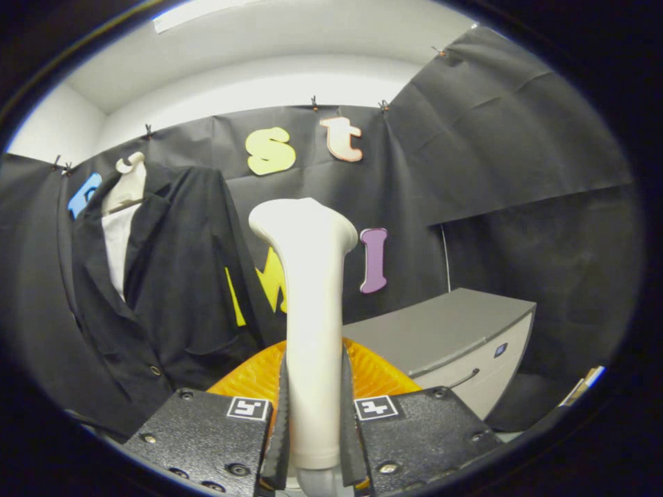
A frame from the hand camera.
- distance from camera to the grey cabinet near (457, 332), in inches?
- Somewhere near 15.1 inches.
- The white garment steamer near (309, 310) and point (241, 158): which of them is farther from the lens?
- Point (241, 158) sits farther back.
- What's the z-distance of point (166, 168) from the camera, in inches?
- It's 12.8 inches away.
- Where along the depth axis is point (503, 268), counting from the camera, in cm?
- Close to 62.2 centimeters.
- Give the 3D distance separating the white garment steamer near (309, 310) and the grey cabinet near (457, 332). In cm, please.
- About 41.8 centimeters apart.
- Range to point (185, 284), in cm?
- Estimated at 29.1 centimeters.
